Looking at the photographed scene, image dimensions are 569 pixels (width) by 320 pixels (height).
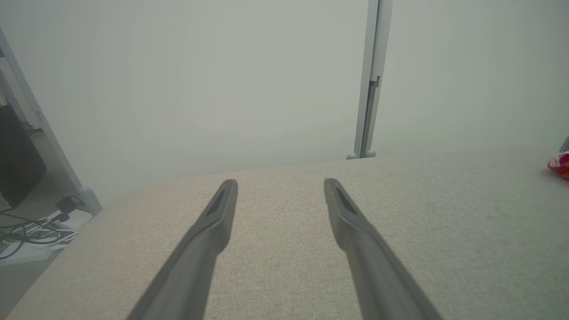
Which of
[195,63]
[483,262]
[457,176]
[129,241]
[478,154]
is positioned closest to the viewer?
[483,262]

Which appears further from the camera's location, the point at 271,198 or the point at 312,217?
the point at 271,198

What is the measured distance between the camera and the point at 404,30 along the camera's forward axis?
635mm

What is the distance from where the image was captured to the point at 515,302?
20.7 cm

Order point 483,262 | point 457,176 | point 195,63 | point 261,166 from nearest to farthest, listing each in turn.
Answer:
point 483,262 < point 457,176 < point 195,63 < point 261,166

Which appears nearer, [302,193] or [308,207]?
[308,207]

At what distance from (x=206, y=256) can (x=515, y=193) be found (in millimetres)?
507

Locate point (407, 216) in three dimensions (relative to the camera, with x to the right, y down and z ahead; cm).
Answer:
(17.9, 6.9, 31.4)

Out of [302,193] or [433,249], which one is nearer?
[433,249]

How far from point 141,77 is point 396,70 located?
2.528 ft

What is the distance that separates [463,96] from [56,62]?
1266 mm

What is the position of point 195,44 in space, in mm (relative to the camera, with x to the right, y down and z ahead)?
(-243, -342, 583)

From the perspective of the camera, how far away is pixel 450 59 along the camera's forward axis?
0.685 meters

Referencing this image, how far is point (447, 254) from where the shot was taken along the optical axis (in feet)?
0.840

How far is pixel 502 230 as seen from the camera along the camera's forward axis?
0.283m

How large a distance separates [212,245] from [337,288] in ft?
0.665

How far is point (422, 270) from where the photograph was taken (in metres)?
0.241

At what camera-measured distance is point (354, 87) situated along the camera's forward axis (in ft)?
2.283

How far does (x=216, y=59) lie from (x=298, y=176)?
42.7 centimetres

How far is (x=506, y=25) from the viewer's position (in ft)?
2.114

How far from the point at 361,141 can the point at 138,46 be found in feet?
2.448

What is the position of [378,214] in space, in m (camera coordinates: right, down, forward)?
(0.139, 0.067, 0.320)

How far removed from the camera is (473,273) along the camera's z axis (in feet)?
0.770
